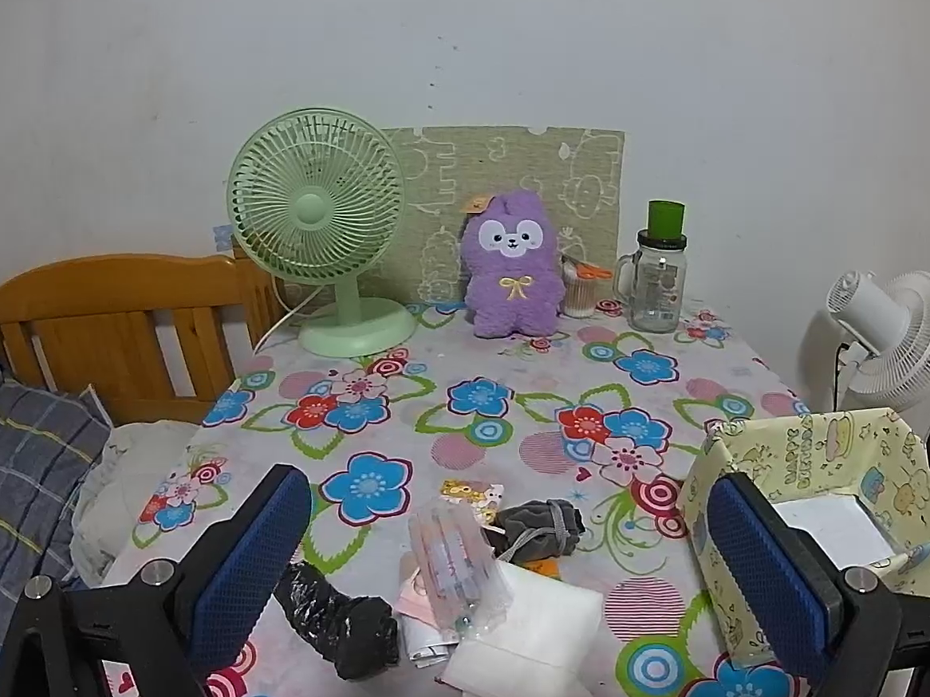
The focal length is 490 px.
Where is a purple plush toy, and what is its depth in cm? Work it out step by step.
Pixel: (509, 242)
Opposite edges: (467, 268), (556, 260)
Apparent size = √((556 - 467)² + (268 - 260)²) = 89 px
True size ≈ 12.7 cm
Distance = focal length · true size / apparent size = 490 · 12.7 / 89 = 69.9 cm
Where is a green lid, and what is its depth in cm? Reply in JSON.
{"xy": [664, 213], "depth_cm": 65.2}
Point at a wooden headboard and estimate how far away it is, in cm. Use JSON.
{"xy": [88, 310], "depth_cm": 72.3}
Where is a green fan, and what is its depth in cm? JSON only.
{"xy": [313, 184], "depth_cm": 50.3}
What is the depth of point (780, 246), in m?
0.821
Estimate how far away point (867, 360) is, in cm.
74.7
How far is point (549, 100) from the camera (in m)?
0.699
